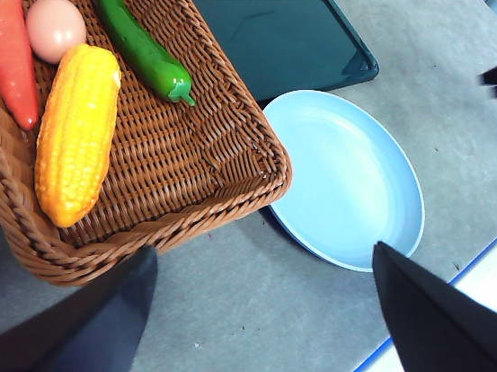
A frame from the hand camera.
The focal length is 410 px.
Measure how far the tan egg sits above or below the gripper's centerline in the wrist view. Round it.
2 inches up
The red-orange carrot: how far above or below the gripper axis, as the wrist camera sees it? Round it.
2 inches up
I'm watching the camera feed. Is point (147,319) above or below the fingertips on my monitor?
Below
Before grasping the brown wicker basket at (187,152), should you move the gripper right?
No
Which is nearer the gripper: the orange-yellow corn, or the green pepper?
The orange-yellow corn
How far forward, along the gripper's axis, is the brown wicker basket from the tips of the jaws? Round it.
Roughly 9 inches
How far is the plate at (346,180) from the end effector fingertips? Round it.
Roughly 13 inches
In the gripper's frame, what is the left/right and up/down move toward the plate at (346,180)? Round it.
3 inches right, 4 inches down
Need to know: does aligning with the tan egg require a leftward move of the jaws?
Yes
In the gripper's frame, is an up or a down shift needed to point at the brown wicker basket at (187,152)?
Down
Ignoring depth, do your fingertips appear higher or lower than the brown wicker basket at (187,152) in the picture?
Lower
